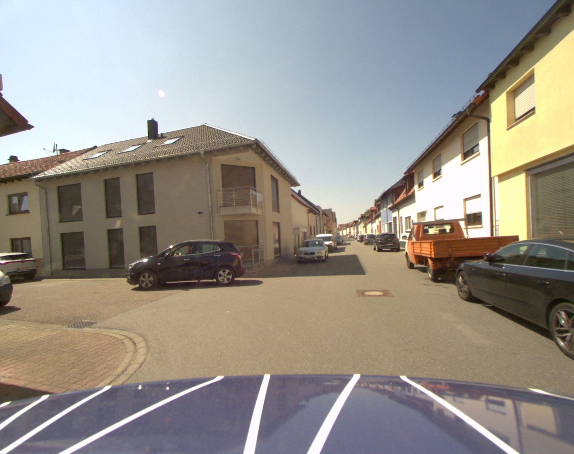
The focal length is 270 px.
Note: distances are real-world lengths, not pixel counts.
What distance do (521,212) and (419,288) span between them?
4.23 meters

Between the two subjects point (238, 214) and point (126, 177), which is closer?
point (238, 214)

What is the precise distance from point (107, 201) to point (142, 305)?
33.8 ft

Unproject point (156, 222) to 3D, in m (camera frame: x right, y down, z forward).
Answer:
(-6.98, -0.23, 13.58)

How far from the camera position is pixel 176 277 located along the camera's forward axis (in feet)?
28.1

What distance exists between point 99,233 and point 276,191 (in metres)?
10.8

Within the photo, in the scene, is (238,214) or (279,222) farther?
(279,222)

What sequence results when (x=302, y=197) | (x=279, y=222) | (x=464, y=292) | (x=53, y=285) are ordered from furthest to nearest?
1. (x=302, y=197)
2. (x=279, y=222)
3. (x=53, y=285)
4. (x=464, y=292)

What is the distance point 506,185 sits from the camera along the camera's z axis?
387 inches

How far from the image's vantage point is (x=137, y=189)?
548 inches

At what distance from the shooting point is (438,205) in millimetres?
16715

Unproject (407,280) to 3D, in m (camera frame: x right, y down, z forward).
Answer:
(4.24, 1.91, 9.69)

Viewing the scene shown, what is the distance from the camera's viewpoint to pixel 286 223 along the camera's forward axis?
19.7 m

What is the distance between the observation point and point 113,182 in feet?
47.1

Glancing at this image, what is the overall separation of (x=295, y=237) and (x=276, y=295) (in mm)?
15926

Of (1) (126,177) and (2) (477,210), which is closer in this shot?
(2) (477,210)

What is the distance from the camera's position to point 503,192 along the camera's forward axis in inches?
396

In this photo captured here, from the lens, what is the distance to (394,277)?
10.4 metres

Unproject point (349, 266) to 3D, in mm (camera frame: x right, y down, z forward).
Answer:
(3207, 2095, 14082)

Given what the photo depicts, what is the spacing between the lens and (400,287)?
830 centimetres

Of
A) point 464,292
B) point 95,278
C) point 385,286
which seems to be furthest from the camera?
point 95,278

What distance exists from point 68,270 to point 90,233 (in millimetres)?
3021

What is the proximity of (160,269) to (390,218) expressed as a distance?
104 ft
